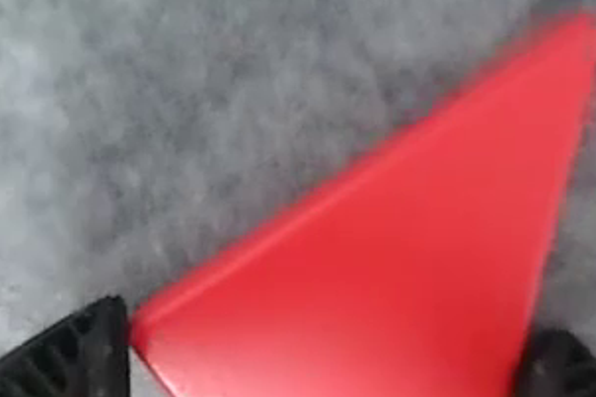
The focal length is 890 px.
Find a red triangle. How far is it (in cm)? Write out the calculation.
Pixel: (340, 354)
Endpoints: (207, 262), (520, 346)
Size in the image = √((520 − 207)² + (346 − 262)²) = 324 px
True size ≈ 4.0 cm
Depth = focal length × true size / size in the image = 890 × 4.0 / 324 = 11.0 cm
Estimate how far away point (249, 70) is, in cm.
11.3
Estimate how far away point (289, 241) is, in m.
0.109
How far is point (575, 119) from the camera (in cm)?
10.6
